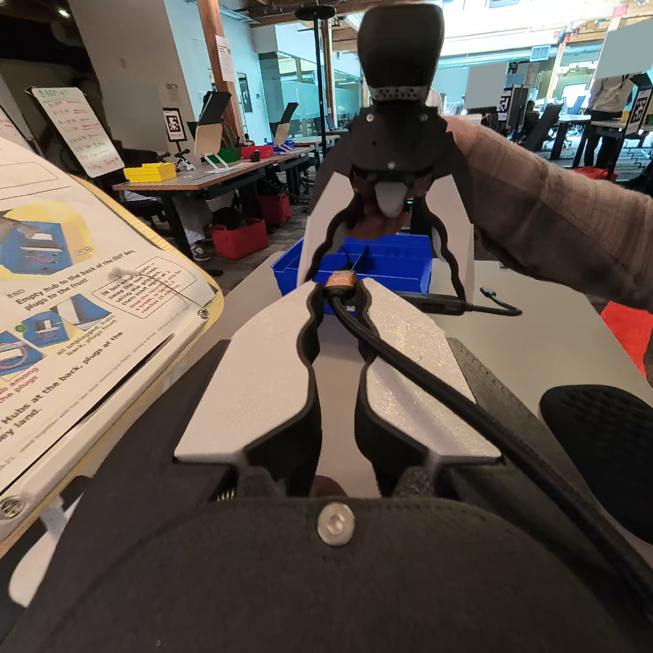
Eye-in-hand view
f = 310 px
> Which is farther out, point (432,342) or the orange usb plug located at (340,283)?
the orange usb plug located at (340,283)
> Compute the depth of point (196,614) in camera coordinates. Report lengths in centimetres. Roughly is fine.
roughly 4 centimetres
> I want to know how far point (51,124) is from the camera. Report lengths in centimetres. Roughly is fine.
roughly 117 centimetres
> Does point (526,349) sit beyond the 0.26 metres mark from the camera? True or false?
true
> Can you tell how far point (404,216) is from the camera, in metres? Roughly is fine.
roughly 0.30 metres
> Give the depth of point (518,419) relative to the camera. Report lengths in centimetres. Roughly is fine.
roughly 7 centimetres
